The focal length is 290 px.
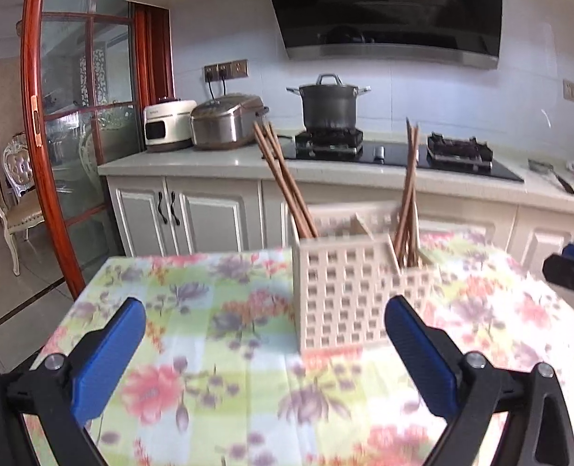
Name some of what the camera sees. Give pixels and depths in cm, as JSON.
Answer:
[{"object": "basket", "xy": [342, 290], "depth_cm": 27.1}, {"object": "table", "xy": [190, 361], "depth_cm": 30.2}]

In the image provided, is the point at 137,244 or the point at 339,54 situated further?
the point at 137,244

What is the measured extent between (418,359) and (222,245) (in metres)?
0.96

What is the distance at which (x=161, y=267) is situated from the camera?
0.49 metres

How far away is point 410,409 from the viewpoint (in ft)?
0.77

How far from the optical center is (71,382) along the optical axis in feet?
0.18

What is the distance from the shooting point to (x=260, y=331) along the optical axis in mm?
350

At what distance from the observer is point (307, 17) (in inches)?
35.58

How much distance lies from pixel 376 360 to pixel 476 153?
0.81 meters

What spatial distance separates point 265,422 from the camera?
23.3 centimetres

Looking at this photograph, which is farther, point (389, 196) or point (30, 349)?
point (30, 349)

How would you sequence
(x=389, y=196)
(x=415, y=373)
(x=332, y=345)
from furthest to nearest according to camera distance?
(x=389, y=196)
(x=332, y=345)
(x=415, y=373)

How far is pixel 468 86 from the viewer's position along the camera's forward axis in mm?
950

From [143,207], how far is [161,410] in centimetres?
99.3

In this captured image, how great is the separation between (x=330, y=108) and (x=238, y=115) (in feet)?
1.21

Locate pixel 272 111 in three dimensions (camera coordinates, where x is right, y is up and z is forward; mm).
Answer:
(-62, 580, 1312)

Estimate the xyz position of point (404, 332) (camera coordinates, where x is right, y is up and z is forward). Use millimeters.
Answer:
(43, -36, 95)

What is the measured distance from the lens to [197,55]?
4.263 feet
